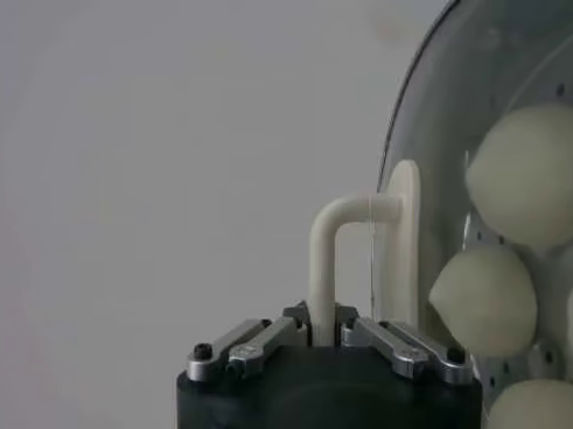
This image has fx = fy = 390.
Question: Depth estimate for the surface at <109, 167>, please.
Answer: 51.4 cm

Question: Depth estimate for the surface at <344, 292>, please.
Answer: 53.4 cm

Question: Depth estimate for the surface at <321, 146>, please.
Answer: 53.3 cm

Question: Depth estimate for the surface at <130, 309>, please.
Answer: 50.4 cm

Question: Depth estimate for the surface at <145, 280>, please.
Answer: 50.7 cm

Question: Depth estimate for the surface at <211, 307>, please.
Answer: 51.2 cm

